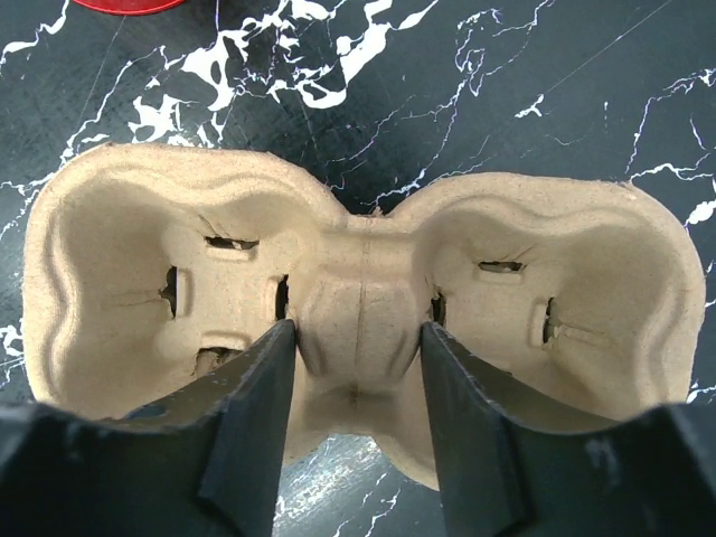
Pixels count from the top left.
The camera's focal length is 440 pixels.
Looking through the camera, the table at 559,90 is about 0.206 m away.
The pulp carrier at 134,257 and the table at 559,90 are 0.200 m apart.
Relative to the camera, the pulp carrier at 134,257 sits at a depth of 0.161 m.
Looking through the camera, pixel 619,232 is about 0.136 m away.
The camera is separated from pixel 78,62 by 0.196 m.
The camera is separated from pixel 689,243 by 0.133 m.
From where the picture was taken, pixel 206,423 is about 0.066 m away.
